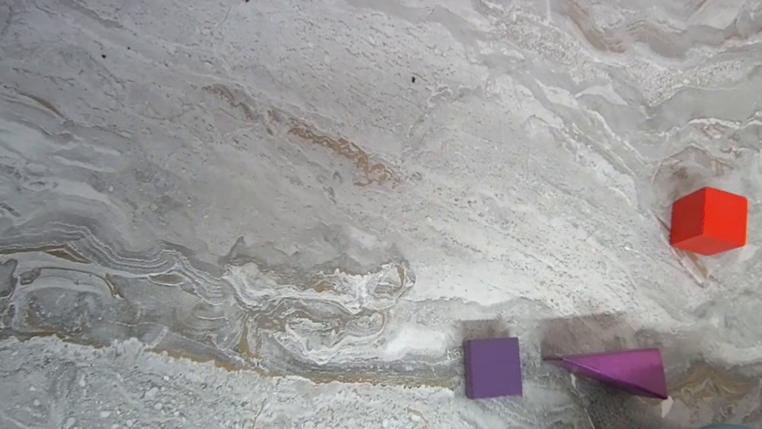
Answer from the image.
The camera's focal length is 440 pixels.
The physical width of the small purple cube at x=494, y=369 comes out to 3 centimeters.
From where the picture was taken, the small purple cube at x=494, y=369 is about 24 centimeters away.
